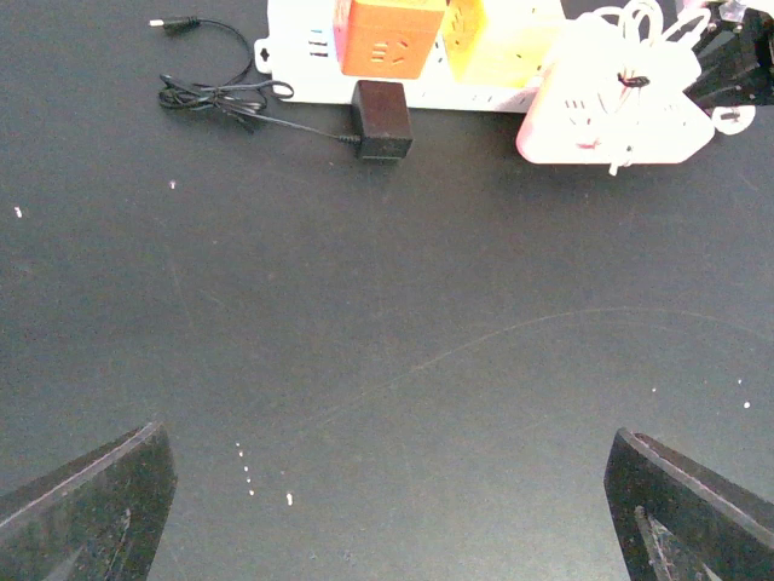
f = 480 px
> Camera's view: is rightward or leftward the way to push the black plug adapter so it ends up touching the yellow cube at (498, 41)?
rightward
> If I drag the yellow cube at (498, 41) straight away from the black plug adapter, which way does it move in the image, left or right?
right
